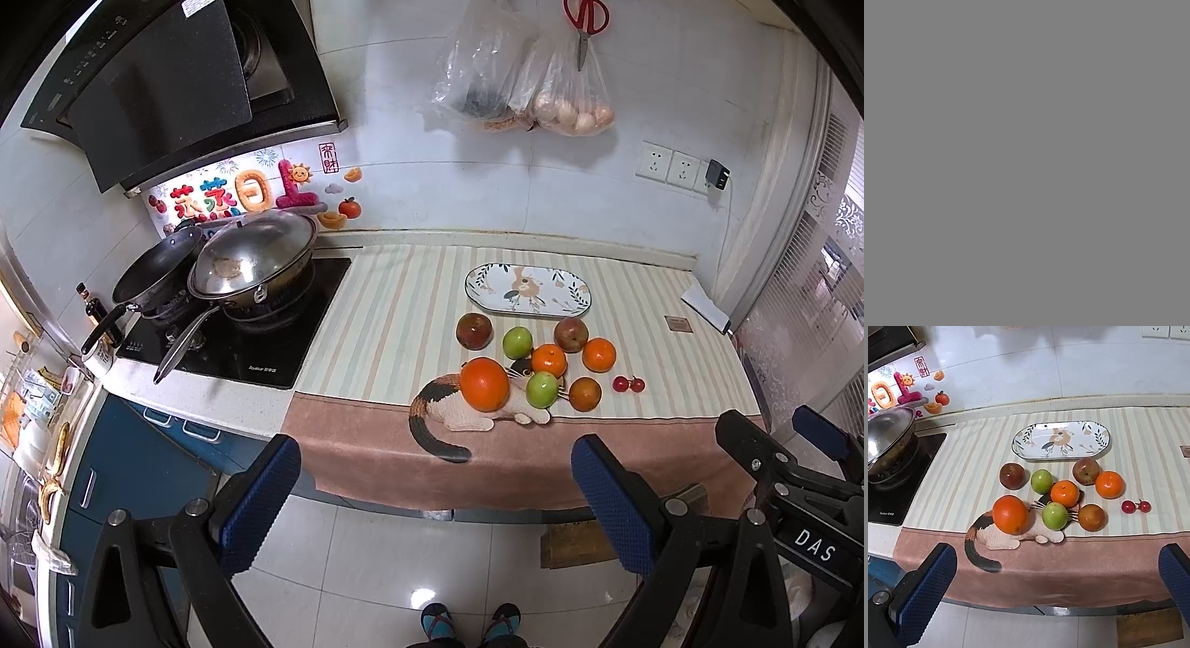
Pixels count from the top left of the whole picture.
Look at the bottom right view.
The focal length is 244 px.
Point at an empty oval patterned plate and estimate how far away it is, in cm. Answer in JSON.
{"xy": [1019, 446], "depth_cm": 70.2}
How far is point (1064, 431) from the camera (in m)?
0.733
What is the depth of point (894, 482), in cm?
67.8
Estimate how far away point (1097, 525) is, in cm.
48.2
